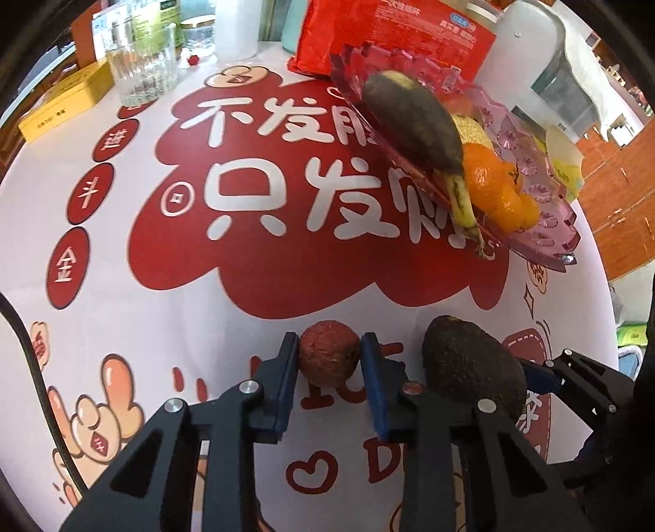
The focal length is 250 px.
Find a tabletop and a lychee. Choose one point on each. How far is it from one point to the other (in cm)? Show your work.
Tabletop: at (163, 327), depth ≈ 11.9 cm
Lychee: at (328, 355), depth ≈ 10.5 cm
Offset in the image plane ≈ 9.3 cm
Depth offset = 11.9 − 10.5 = 1.4 cm
Total distance = √(offset in the image plane² + depth offset²) = √(9.3² + 1.4²) = 9.4 cm
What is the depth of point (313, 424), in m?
0.120
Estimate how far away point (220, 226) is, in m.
0.146
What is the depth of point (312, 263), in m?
0.151
